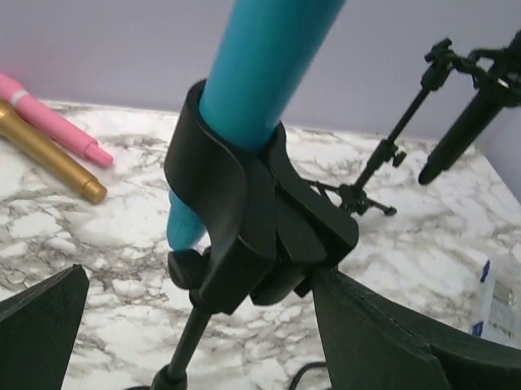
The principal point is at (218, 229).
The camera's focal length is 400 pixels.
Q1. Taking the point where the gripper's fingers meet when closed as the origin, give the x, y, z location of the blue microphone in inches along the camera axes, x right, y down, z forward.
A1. (1.0, -3.3, -1.0)

